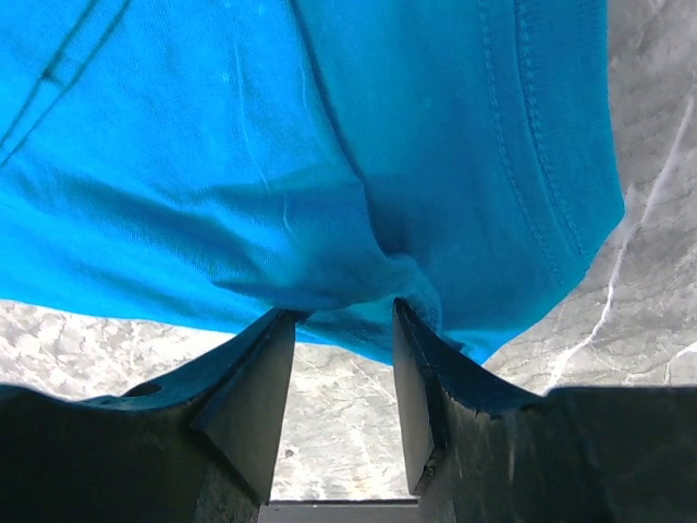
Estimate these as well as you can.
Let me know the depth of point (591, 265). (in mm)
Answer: 121 millimeters
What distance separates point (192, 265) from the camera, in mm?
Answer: 151 millimeters
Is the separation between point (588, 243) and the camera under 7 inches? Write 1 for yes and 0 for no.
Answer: 1
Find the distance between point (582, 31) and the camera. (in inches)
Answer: 3.3 inches
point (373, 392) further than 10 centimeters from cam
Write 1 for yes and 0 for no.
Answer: 1
